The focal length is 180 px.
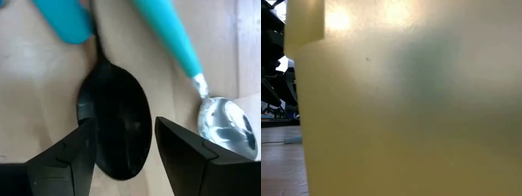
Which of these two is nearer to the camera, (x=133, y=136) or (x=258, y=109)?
(x=133, y=136)

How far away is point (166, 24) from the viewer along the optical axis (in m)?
0.11

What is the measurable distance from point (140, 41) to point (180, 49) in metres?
0.03

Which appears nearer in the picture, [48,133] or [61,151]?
[61,151]

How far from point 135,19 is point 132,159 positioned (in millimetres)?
87

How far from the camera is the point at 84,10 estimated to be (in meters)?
0.10

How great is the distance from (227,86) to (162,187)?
3.79 inches

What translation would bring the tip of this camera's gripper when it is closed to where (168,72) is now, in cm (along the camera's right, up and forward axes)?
(2.6, 3.6, 1.6)

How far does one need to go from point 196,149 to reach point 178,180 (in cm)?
2.6

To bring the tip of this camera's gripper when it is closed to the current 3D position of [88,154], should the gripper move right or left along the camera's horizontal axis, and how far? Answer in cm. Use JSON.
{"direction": "left", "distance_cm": 1.9}

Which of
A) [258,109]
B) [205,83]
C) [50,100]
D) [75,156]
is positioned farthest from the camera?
[258,109]

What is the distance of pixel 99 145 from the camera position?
0.11 metres

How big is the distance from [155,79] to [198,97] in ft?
0.13

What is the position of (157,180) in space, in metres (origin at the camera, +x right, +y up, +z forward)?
(0.021, -0.066, 0.146)

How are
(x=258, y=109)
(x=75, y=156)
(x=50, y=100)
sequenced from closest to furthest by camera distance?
(x=75, y=156)
(x=50, y=100)
(x=258, y=109)

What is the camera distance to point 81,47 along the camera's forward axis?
0.341 feet

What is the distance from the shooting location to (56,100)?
0.11m

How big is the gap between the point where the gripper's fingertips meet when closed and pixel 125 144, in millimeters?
11

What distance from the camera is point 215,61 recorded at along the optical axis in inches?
5.29

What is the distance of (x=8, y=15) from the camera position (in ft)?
0.29

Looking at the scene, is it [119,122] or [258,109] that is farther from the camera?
[258,109]

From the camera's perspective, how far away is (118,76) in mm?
110

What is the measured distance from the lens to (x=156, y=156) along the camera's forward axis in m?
0.14

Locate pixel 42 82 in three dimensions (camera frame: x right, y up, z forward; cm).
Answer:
(-5.3, 0.9, 10.2)

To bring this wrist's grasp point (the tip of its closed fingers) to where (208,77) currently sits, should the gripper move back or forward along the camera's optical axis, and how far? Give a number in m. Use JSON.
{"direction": "forward", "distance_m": 0.026}

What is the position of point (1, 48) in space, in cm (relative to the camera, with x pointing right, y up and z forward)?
(-7.2, 2.7, 9.1)
